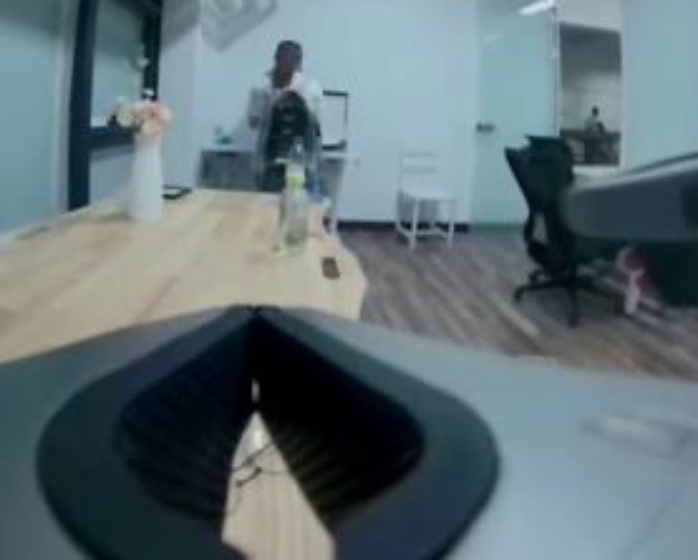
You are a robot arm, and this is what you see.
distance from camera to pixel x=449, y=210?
It's roughly 361.9 centimeters from the lens.
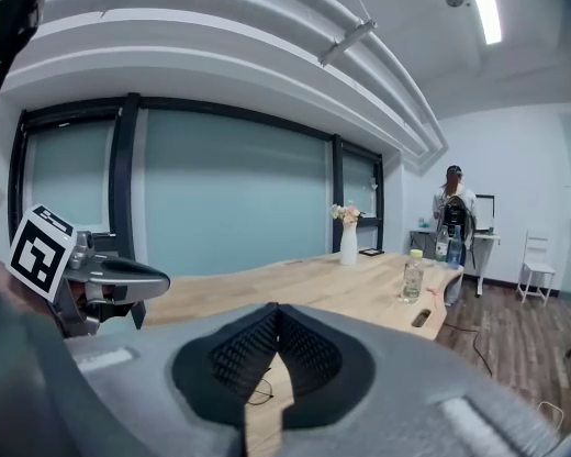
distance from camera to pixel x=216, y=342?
It's roughly 5.5 centimeters from the lens.
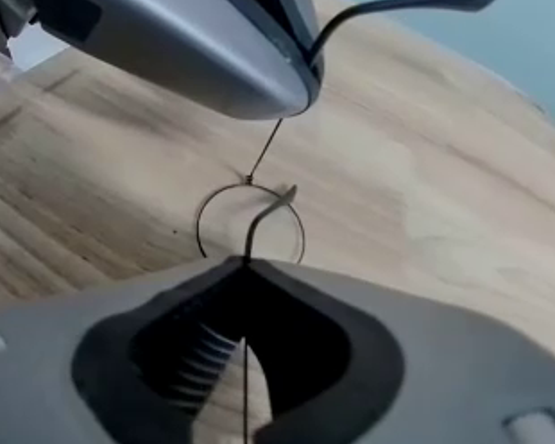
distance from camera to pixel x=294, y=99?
It's roughly 8.6 centimeters from the lens.
